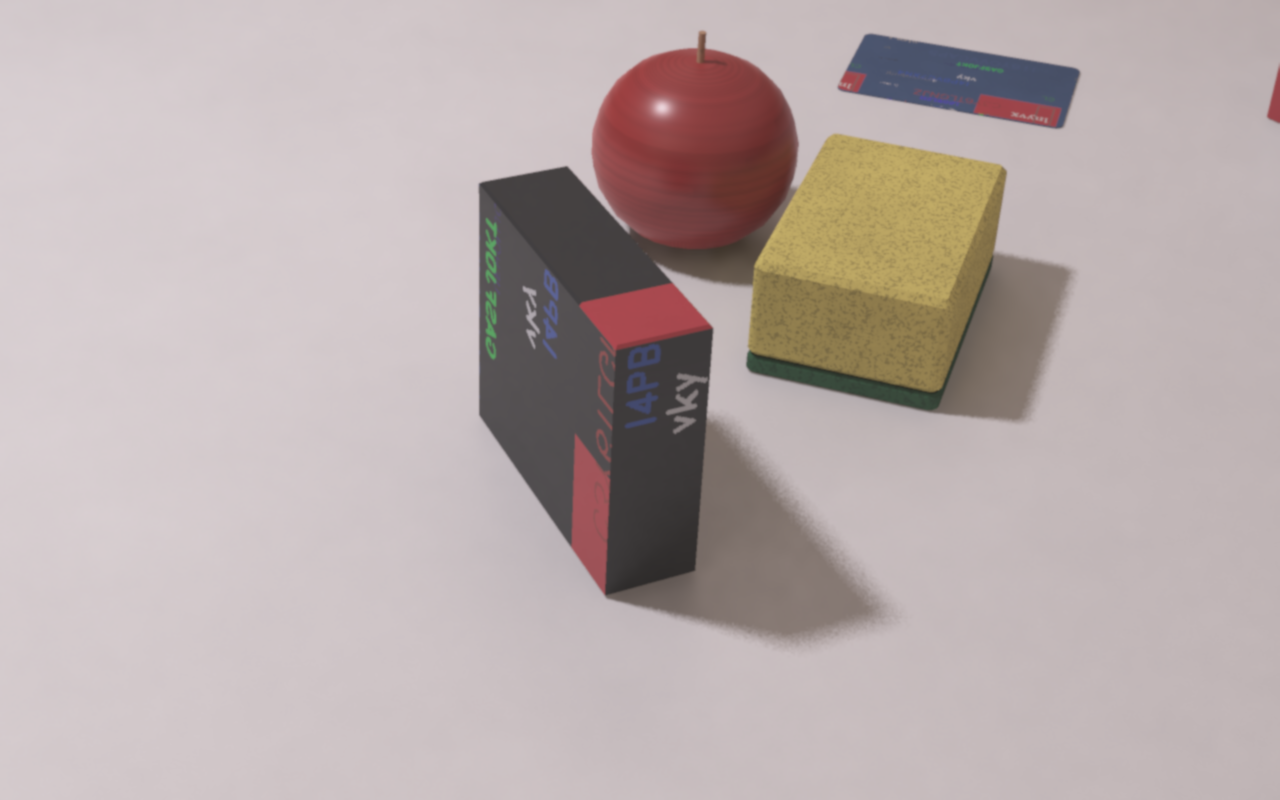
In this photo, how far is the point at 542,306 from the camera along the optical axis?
53.2 centimetres

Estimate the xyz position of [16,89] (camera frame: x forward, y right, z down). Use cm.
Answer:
(75.7, -22.8, -11.4)

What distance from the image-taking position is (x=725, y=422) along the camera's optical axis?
604 mm

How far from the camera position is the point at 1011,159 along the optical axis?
2.449 feet

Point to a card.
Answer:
(961, 80)

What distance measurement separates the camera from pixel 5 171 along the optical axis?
707mm

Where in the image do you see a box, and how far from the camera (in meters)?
(592,377), 0.510 meters

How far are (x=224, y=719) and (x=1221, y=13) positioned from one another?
55.4 centimetres

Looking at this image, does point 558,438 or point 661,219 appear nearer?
point 558,438

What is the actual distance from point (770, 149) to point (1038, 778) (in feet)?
0.787

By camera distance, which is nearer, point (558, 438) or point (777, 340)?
point (558, 438)

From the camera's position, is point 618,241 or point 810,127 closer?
point 618,241

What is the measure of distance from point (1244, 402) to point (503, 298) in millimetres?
231

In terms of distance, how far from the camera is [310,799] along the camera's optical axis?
1.555 ft

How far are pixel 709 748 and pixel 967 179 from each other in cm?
23.6

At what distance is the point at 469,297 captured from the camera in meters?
0.654

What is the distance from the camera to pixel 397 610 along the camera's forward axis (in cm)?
52.9

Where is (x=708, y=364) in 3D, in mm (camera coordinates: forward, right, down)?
(508, 17, -9)

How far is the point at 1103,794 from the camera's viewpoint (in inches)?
19.15
